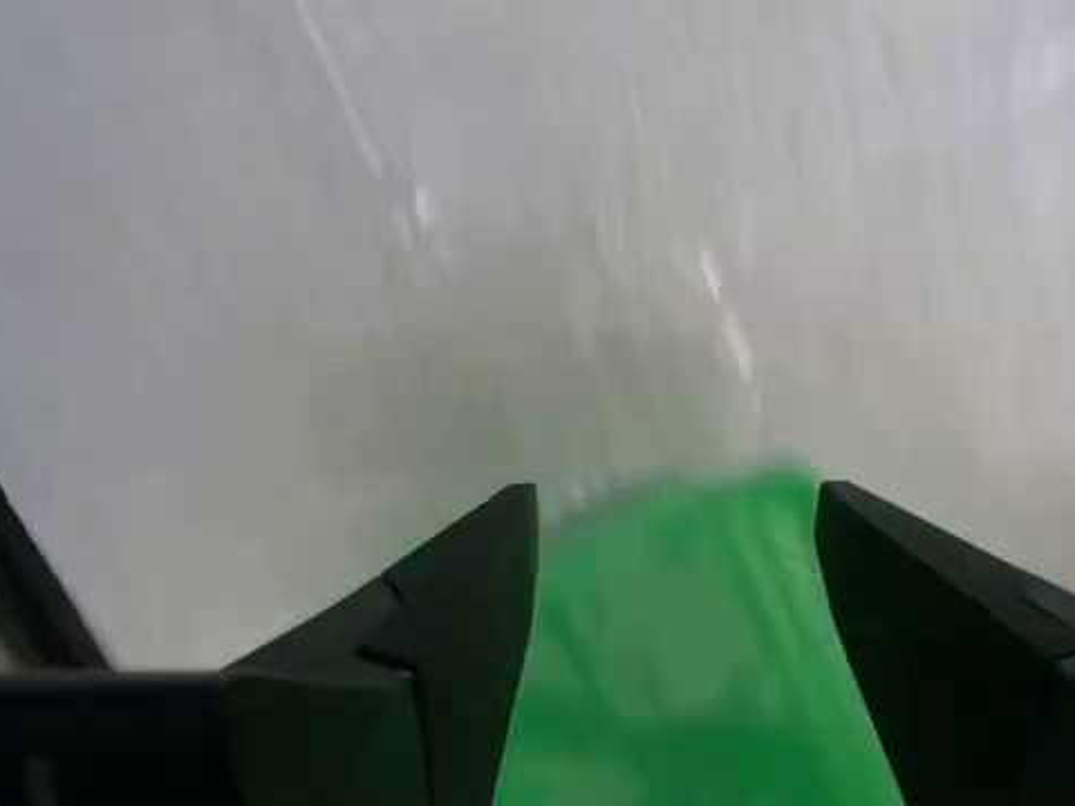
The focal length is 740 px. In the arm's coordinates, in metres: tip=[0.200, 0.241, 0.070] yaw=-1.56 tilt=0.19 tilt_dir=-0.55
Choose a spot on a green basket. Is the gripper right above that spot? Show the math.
Green basket: at (677, 639)
Where the gripper would land: (641, 417)
Gap right in the picture ~ 0.010 m
Gap up in the picture ~ -0.062 m
Picture right, in the arm's axes = (cos(yaw), sin(yaw)) = (cos(-1.56), sin(-1.56)) = (0.011, -1.000)
Picture up, in the arm's axes = (-sin(yaw), cos(yaw)) = (1.000, 0.011)
Move = gap right * picture right + gap up * picture up = 0.010 * (0.011, -1.000) + (-0.062) * (1.000, 0.011) = (-0.062, -0.011) m
Goal = tip + move = (0.200, 0.241) + (-0.062, -0.011) = (0.138, 0.230) m
Distance to move = sqrt((-0.062)**2 + (-0.011)**2) = 0.063 m
Lined up (within 0.02 m)? 0.063 >= 0.02, so no
